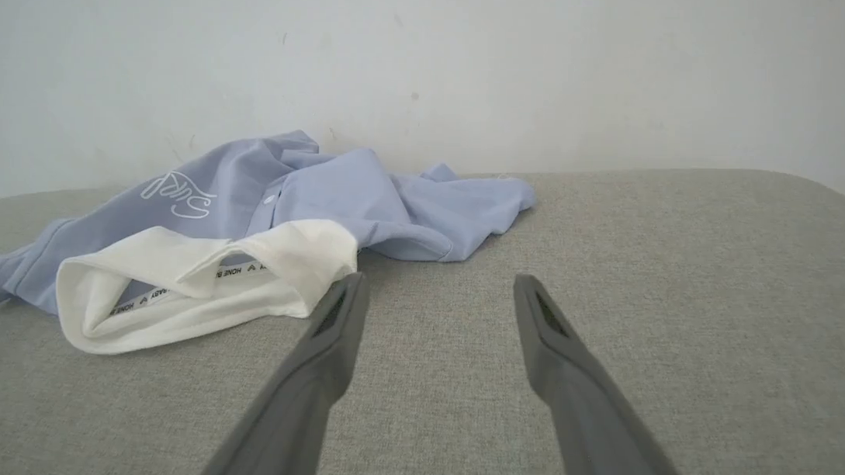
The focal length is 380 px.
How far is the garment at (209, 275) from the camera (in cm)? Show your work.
Actual size: about 18.8 cm
Opposite edges: (57, 305), (356, 247)
Size in pixels = sqrt((356 - 57)^2 + (305 - 247)^2) = 305 px
Depth = focal length * actual size / size in pixels = 380 * 18.8 / 305 = 23.4 cm
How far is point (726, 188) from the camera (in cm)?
35.4
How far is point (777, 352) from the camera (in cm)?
20.2
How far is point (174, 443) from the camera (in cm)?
18.2
